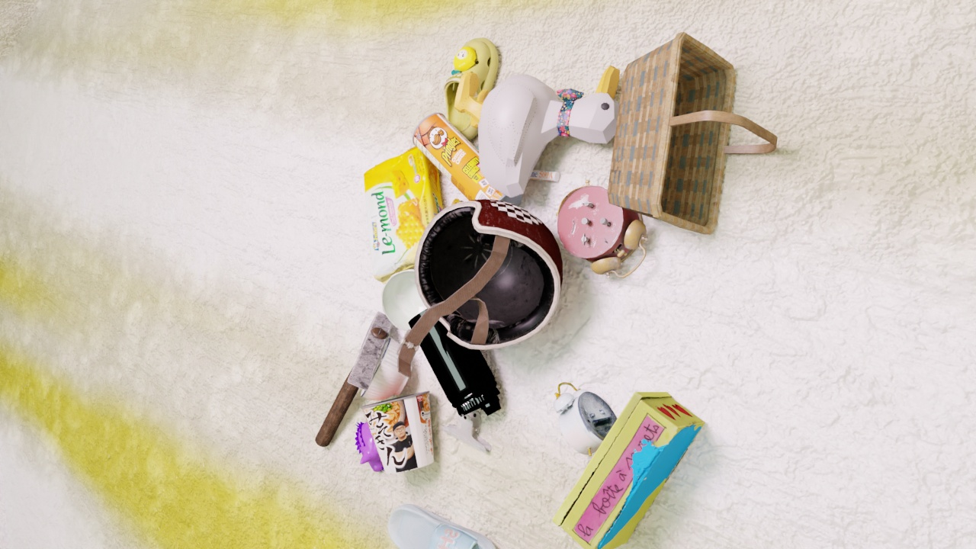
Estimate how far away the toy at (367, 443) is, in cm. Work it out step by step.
Edges: (359, 422), (377, 472)
Real size across the view ~ 9.9 cm
Size in pixels = sqrt((377 - 359)**2 + (472 - 422)**2) = 53 px
Focal length ~ 700 px
Depth = focal length * real size / size in pixels = 700 * 9.9 / 53 = 130.8 cm
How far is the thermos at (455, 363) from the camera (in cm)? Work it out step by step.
Edges: (436, 322), (486, 414)
Real size across the view ~ 17.4 cm
Size in pixels = sqrt((486 - 436)**2 + (414 - 322)**2) = 105 px
Depth = focal length * real size / size in pixels = 700 * 17.4 / 105 = 116.0 cm
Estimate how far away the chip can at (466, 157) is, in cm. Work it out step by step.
Edges: (427, 116), (509, 200)
Real size across the view ~ 20.3 cm
Size in pixels = sqrt((509 - 427)**2 + (200 - 116)**2) = 117 px
Depth = focal length * real size / size in pixels = 700 * 20.3 / 117 = 121.5 cm
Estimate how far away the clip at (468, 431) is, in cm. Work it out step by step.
Edges: (470, 412), (486, 452)
Real size across the view ~ 7.4 cm
Size in pixels = sqrt((486 - 470)**2 + (452 - 412)**2) = 43 px
Depth = focal length * real size / size in pixels = 700 * 7.4 / 43 = 120.5 cm
